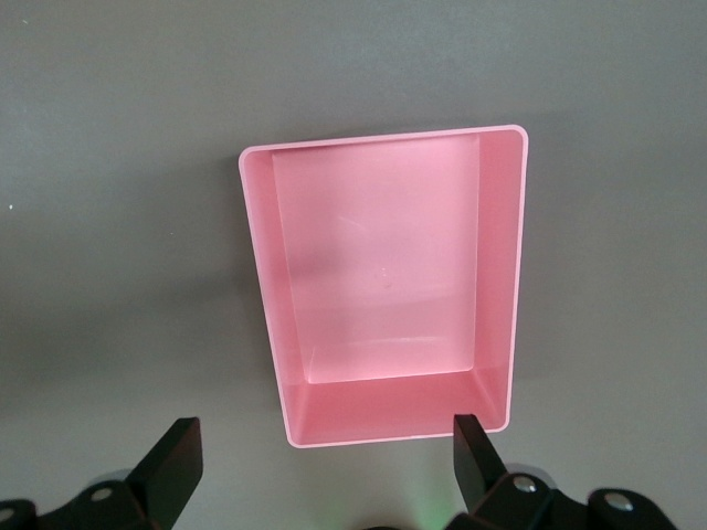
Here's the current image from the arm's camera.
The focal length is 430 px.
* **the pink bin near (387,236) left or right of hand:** right
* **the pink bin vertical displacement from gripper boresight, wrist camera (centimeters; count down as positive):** -5.6
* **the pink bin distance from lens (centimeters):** 48.2
